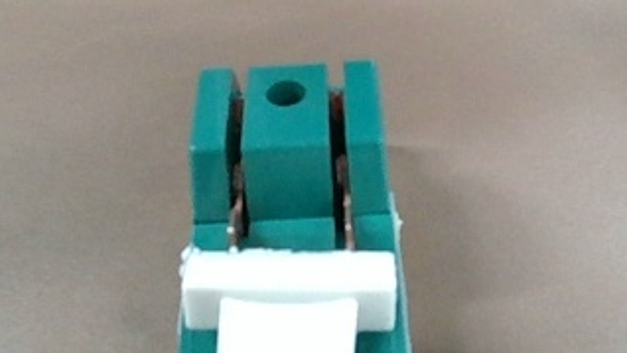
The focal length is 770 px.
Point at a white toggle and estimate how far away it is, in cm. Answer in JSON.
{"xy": [284, 314], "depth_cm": 13.4}
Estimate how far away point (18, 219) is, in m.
0.208
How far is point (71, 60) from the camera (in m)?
0.257
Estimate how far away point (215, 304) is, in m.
0.138
